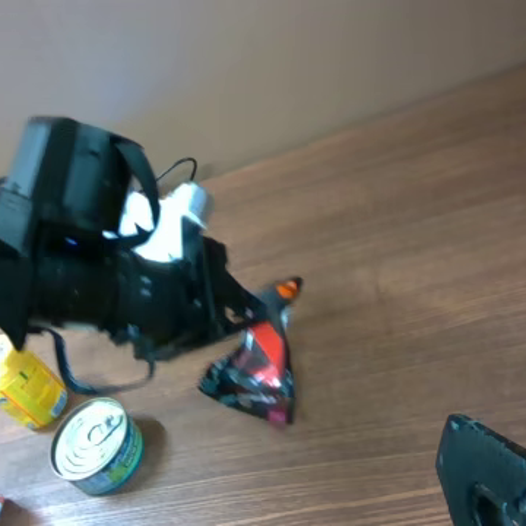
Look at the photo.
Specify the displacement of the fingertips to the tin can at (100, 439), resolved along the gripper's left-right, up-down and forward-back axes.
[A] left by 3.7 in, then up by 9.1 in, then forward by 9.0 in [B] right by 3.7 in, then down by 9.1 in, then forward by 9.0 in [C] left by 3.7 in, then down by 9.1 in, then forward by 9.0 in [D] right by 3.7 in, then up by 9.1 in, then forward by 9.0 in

C

